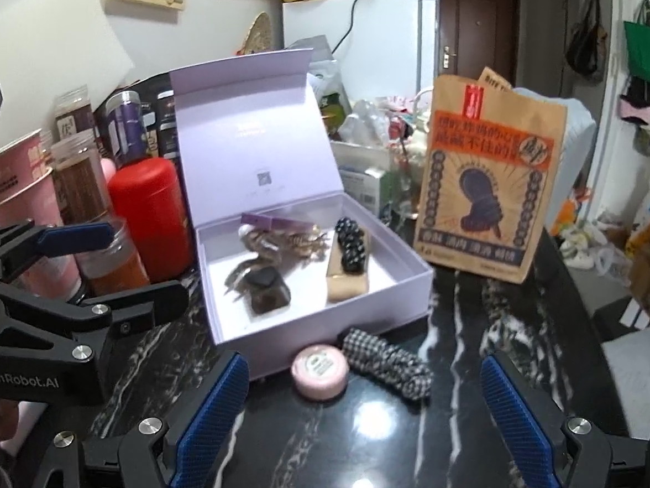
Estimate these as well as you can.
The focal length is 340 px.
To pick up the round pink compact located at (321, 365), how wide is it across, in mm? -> 49 millimeters
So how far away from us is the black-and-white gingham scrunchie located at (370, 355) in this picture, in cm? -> 29.8 centimeters
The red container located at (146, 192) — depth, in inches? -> 13.7 inches
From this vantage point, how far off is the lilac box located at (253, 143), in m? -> 0.459 meters
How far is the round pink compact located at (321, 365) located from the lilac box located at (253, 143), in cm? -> 33.7 centimeters
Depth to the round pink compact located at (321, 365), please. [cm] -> 29.0 centimeters
